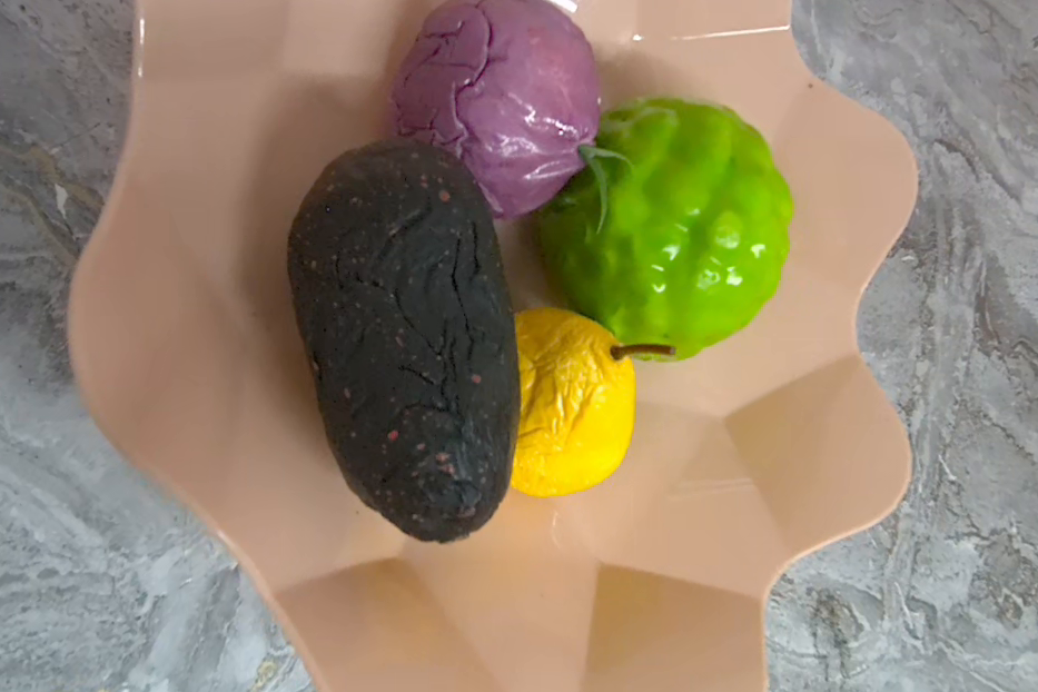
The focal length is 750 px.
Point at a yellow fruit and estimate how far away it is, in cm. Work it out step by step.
Position in the image: (576, 373)
Endpoints: (530, 495), (596, 324)
Apparent span = √((596 − 530)² + (495 − 324)²) = 183 px
Real span ≈ 4.9 cm
Depth = focal length × real span ÷ apparent span = 750 × 4.9 ÷ 183 = 20.1 cm
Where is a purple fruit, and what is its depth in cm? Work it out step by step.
Position in the image: (495, 95)
Endpoints: (423, 26), (582, 158)
Apparent span = √((582 − 423)² + (158 − 26)²) = 207 px
Real span ≈ 5.3 cm
Depth = focal length × real span ÷ apparent span = 750 × 5.3 ÷ 207 = 19.2 cm
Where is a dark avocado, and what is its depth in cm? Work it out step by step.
Position in the image: (398, 279)
Endpoints: (370, 144), (449, 541)
Apparent span = √((449 − 370)² + (541 − 144)²) = 405 px
Real span ≈ 8.8 cm
Depth = focal length × real span ÷ apparent span = 750 × 8.8 ÷ 405 = 16.3 cm
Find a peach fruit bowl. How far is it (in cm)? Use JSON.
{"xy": [592, 613], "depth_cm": 21.9}
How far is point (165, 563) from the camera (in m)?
0.20
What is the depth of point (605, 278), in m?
0.21
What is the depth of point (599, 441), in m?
0.20
